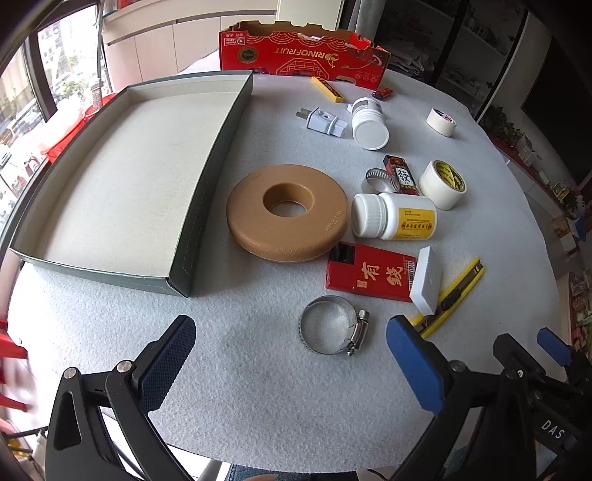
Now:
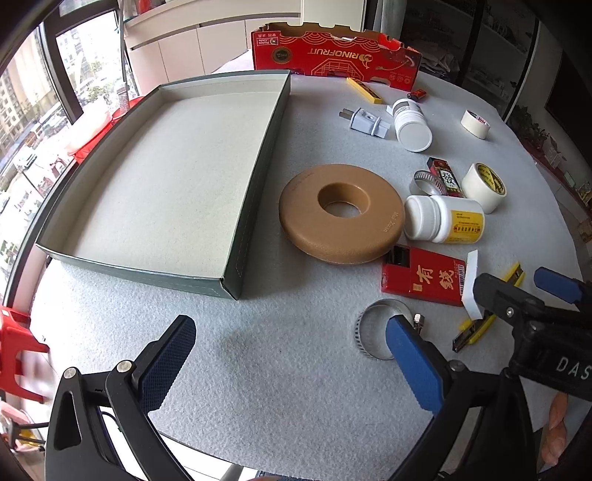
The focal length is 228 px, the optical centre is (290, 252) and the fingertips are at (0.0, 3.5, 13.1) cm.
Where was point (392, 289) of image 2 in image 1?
[336, 286]
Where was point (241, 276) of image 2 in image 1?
[190, 275]
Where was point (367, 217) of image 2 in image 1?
[310, 216]
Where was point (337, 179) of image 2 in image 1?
[284, 179]
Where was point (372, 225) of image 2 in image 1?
[314, 224]
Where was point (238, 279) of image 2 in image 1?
[186, 278]
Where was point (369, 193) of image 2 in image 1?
[314, 192]
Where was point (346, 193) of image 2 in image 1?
[293, 193]
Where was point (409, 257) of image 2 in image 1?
[353, 254]
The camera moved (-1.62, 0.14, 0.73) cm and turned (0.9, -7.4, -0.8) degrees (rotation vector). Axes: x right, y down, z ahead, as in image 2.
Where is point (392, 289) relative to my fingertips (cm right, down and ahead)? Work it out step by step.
Match in image 1: (336, 286)
Lens distortion: too large to triangulate
Estimated depth ≈ 12.5 cm
Right of the camera ≈ 6.1 cm
Down from the camera ≈ 2.2 cm
From the fingertips = (right, down, depth) − fingertips = (6.1, 2.2, 12.5) − (0.0, 3.5, 13.1) = (6.1, -1.3, -0.6) cm
Between the fingers? no
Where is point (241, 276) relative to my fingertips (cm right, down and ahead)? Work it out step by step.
Match in image 1: (190, 275)
Lens distortion: too large to triangulate
Estimated depth ≈ 13.0 cm
Right of the camera = (x − centre x) × depth / focal length = (241 − 290) × 13.0 / 228 = -2.8 cm
Down from the camera = (y − centre y) × depth / focal length = (276 − 252) × 13.0 / 228 = 1.4 cm
From the fingertips = (right, down, depth) − fingertips = (-2.8, 1.4, 13.0) − (0.0, 3.5, 13.1) = (-2.8, -2.1, -0.1) cm
Between the fingers? no
